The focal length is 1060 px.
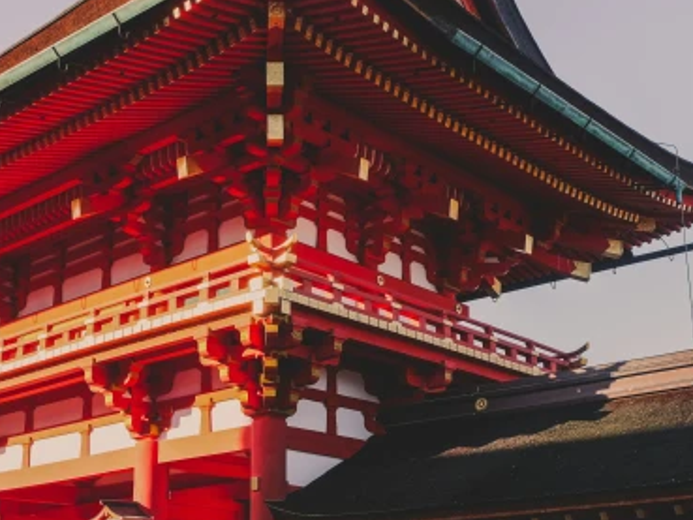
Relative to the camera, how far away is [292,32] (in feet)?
41.7

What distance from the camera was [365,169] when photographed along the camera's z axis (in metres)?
14.7

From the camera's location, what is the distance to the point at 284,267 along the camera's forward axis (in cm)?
1307

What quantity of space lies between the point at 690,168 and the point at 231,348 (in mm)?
8931

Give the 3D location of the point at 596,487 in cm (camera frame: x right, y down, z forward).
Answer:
(255, 232, 1077)

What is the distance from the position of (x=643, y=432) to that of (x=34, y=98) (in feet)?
29.1

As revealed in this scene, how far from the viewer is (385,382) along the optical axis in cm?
1580

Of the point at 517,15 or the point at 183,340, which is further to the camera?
the point at 517,15

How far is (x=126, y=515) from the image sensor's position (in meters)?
13.8

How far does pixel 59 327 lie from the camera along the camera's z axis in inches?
602

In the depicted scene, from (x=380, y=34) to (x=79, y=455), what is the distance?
314 inches

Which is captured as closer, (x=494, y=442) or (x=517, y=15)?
(x=494, y=442)

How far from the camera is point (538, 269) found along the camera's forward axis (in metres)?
20.2

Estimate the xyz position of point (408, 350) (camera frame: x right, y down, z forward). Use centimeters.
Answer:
(86, 126, 1468)

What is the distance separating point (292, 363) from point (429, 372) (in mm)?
2634

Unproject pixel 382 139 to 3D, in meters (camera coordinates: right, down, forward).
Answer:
(0.49, -1.68, 15.09)

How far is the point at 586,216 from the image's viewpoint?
61.3 feet

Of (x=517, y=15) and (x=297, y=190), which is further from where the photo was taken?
(x=517, y=15)

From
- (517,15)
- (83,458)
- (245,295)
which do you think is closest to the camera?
(245,295)

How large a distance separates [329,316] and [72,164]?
5101mm

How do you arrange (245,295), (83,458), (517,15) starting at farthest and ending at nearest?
(517,15), (83,458), (245,295)

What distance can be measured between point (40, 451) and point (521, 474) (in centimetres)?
857

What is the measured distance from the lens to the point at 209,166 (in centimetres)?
1451
